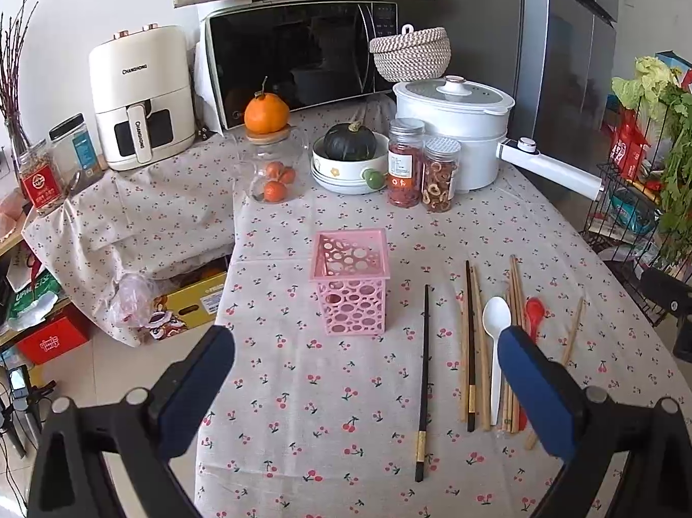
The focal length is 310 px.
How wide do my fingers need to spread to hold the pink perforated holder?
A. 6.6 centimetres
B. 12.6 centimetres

A. 6.6 centimetres

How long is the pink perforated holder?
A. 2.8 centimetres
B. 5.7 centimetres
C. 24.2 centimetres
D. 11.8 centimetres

D. 11.8 centimetres

